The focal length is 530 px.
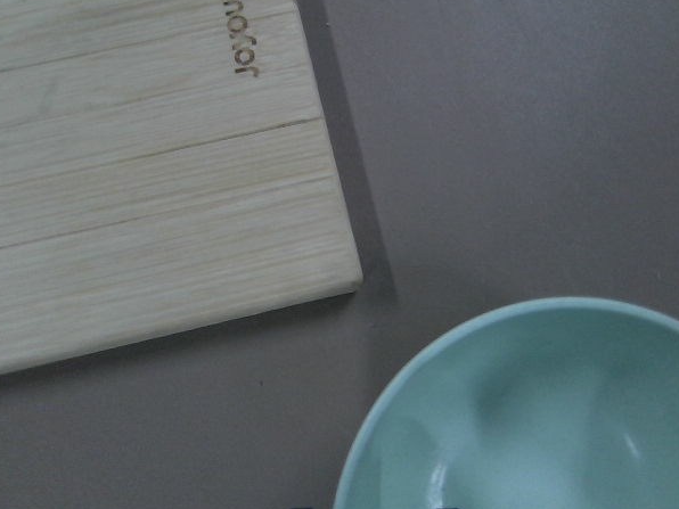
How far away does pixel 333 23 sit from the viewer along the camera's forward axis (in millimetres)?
216

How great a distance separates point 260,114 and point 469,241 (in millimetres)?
91

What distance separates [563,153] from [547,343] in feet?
0.261

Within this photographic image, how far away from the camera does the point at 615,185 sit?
20.6 centimetres

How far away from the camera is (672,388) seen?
168 millimetres

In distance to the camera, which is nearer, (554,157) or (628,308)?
(628,308)

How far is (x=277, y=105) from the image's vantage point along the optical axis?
19.4 cm

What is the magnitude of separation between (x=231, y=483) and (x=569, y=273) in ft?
0.473

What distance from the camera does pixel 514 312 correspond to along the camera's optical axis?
157 mm

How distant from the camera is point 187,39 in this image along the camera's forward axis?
199mm

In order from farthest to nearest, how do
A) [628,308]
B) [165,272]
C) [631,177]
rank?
[631,177] → [165,272] → [628,308]

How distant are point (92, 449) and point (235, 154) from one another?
0.116m

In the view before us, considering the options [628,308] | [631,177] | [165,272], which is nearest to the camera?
[628,308]

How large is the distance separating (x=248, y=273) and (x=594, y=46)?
0.549 feet

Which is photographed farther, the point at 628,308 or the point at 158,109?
the point at 158,109

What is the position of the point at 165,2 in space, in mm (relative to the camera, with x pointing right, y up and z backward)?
(-66, 96, -201)

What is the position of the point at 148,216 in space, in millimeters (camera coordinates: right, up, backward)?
(-67, 13, -186)

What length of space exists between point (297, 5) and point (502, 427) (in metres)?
0.182

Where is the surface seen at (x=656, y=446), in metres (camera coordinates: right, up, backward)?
(0.107, -0.065, -0.178)

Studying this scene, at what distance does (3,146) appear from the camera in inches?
7.46

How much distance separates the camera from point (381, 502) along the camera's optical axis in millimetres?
170

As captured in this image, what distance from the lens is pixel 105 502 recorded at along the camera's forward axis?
18.3 cm
